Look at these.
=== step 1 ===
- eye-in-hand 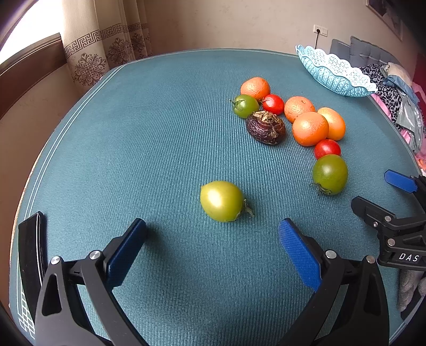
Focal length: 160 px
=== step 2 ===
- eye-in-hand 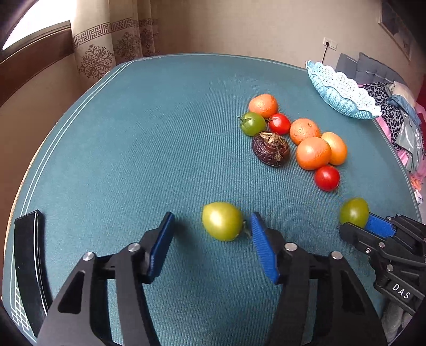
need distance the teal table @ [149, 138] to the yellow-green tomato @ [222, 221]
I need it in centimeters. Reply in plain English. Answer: That's roughly 12.7 cm.
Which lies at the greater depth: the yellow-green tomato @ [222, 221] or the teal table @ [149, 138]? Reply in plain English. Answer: The teal table, it's more distant.
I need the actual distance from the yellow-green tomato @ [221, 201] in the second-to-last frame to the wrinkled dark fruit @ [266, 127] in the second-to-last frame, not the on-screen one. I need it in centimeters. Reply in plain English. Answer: That's roughly 8.7 cm.
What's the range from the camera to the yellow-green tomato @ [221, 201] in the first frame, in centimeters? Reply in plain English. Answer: Approximately 10.0 cm.
